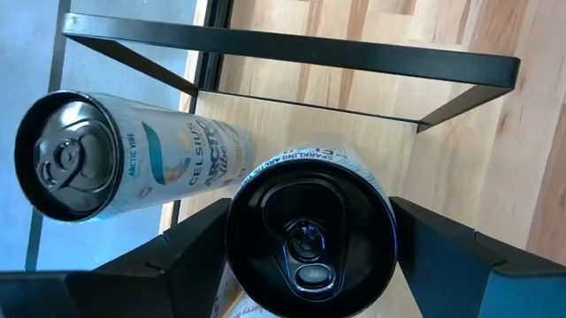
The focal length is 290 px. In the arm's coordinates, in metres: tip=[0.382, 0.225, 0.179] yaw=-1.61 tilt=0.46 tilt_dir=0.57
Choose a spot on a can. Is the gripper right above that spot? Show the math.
Can: at (311, 228)
Where the gripper would land: (311, 211)
Error right in the image ≈ 0.004 m
Error up in the image ≈ -0.002 m
Image right, in the arm's axes = (cos(yaw), sin(yaw)) = (cos(-1.61), sin(-1.61)) = (-0.039, -0.999)
Image up, in the arm's axes = (-sin(yaw), cos(yaw)) = (0.999, -0.039)
Move = error right × image right + error up × image up = 0.004 × (-0.039, -0.999) + (-0.002) × (0.999, -0.039) = (-0.002, -0.004) m
Goal = tip + move = (0.382, 0.225) + (-0.002, -0.004) = (0.380, 0.221) m
Length of the move = √((-0.002)² + (-0.004)²) = 0.004 m
Lined up (within 0.02 m)? 0.004 < 0.02, so yes
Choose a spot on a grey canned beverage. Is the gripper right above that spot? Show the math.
Grey canned beverage: at (118, 155)
Where the gripper would land: (311, 211)
Error right in the image ≈ -0.070 m
Error up in the image ≈ 0.021 m
Image right, in the arm's axes = (cos(yaw), sin(yaw)) = (cos(-1.61), sin(-1.61)) = (-0.039, -0.999)
Image up, in the arm's axes = (-sin(yaw), cos(yaw)) = (0.999, -0.039)
Move = error right × image right + error up × image up = -0.070 × (-0.039, -0.999) + 0.021 × (0.999, -0.039) = (0.024, 0.069) m
Goal = tip + move = (0.382, 0.225) + (0.024, 0.069) = (0.406, 0.294) m
Length of the move = √(0.024² + 0.069²) = 0.073 m
Lined up (within 0.02 m)? 0.073 ≥ 0.02, so no
